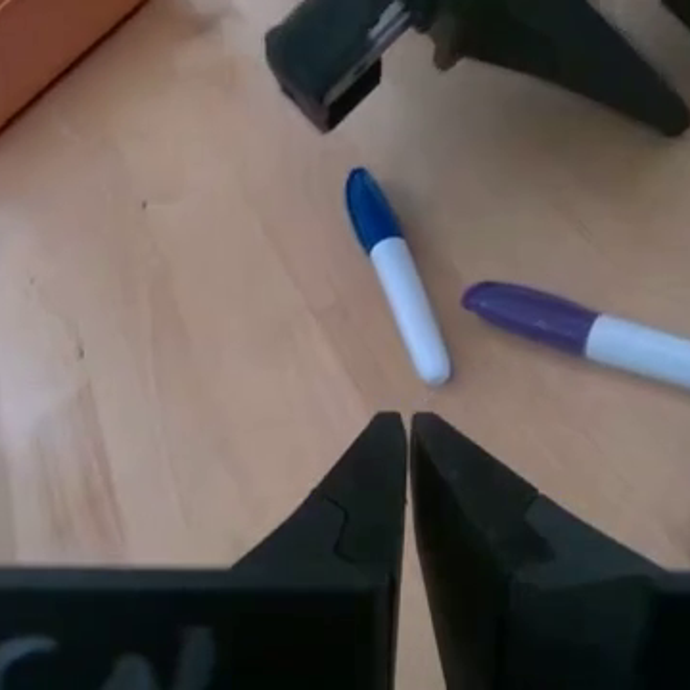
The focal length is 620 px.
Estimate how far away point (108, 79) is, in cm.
36.3
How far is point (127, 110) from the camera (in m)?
0.337
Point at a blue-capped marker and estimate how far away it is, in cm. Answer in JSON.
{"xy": [368, 209], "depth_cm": 21.2}
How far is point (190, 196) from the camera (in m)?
0.277
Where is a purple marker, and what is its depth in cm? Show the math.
Pixel: (608, 338)
Edge pixels: (638, 375), (652, 329)
Span in the image = √((652 − 638)² + (375 − 329)²) = 48 px
Real span ≈ 1.2 cm
Distance = focal length × real span / span in the image = 620 × 1.2 / 48 = 15.5 cm
